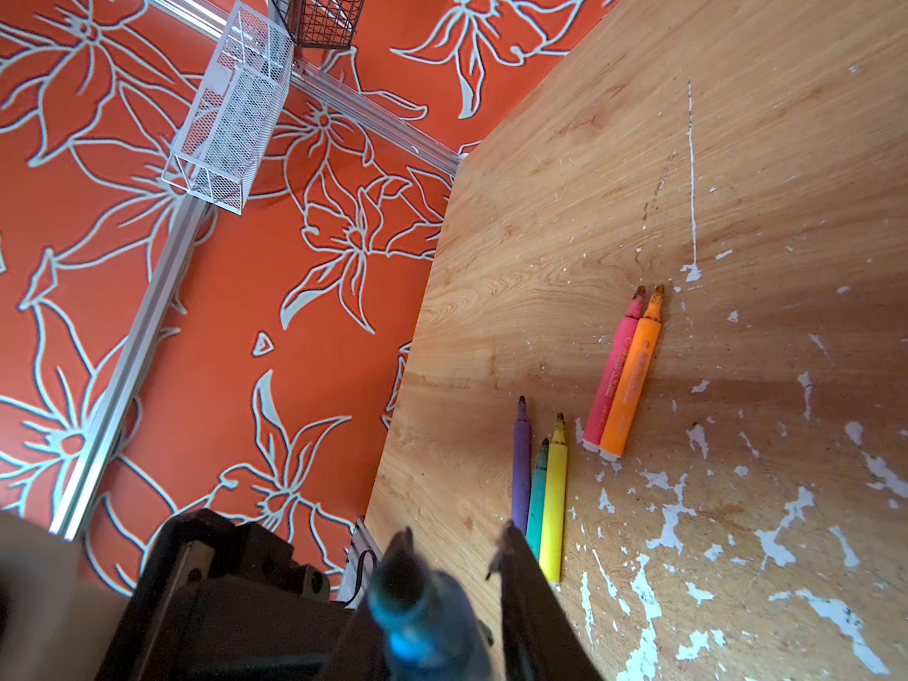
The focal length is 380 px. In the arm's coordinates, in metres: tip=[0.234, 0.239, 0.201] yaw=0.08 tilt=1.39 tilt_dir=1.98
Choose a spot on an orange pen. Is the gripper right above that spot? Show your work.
Orange pen: at (638, 362)
Going straight down, the gripper lands at: (828, 603)
Gap right in the image: about -0.033 m
Gap up in the image: about 0.138 m
Image right, in the arm's axes = (cos(yaw), sin(yaw)) = (cos(0.08), sin(0.08)) = (0.997, 0.080)
Image up, in the arm's axes = (-sin(yaw), cos(yaw)) = (-0.080, 0.997)
Move = gap right * image right + gap up * image up = -0.033 * (0.997, 0.080) + 0.138 * (-0.080, 0.997) = (-0.044, 0.135) m
New position = tip + move = (0.234, 0.239) + (-0.044, 0.135) = (0.190, 0.374) m
Length of the move = sqrt((-0.044)^2 + 0.135^2) = 0.142 m
Lined up (within 0.02 m)? 0.142 >= 0.02, so no
